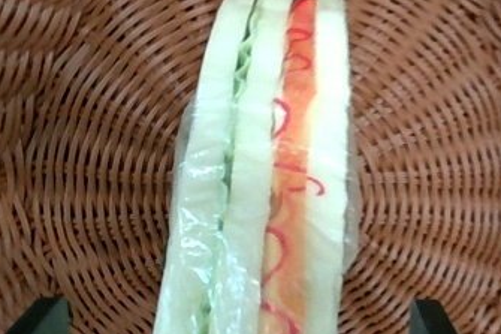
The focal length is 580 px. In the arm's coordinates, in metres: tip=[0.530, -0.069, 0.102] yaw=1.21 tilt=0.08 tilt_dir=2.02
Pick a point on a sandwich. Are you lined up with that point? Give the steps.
Sandwich: pixel (262, 204)
Spot straight below the gripper: (243, 307)
Error right in the image ≈ 0.006 m
Error up in the image ≈ 0.028 m
Image right, in the arm's axes = (cos(yaw), sin(yaw)) = (cos(1.21), sin(1.21)) = (0.353, 0.936)
Image up, in the arm's axes = (-sin(yaw), cos(yaw)) = (-0.936, 0.353)
Move = error right × image right + error up × image up = 0.006 × (0.353, 0.936) + 0.028 × (-0.936, 0.353) = (-0.024, 0.015) m
Target = tip + move = (0.530, -0.069) + (-0.024, 0.015) = (0.506, -0.054) m
Length of the move = √((-0.024)² + 0.015²) = 0.028 m
Lined up (within 0.02 m)? 0.028 ≥ 0.02, so no
